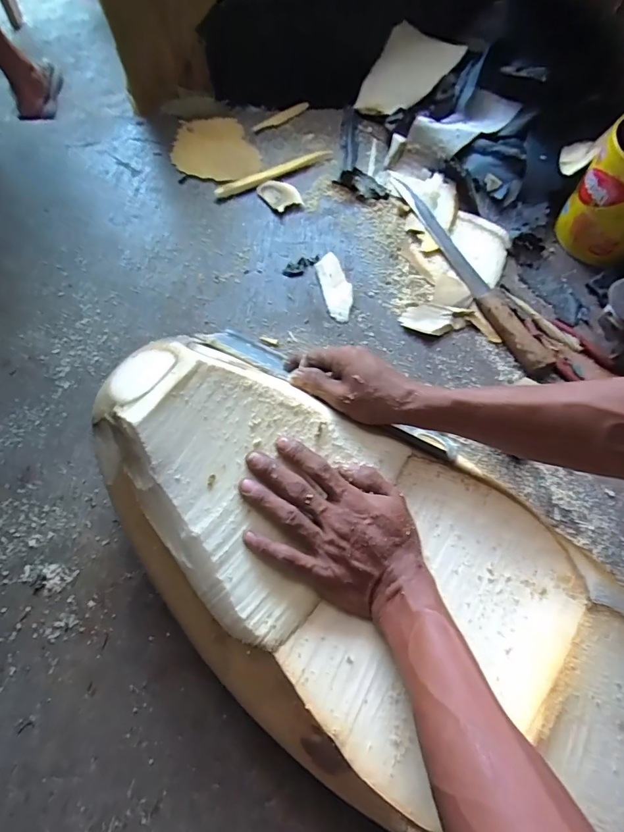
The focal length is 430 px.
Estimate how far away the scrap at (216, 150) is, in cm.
81.0
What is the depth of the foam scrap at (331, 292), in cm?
66.8
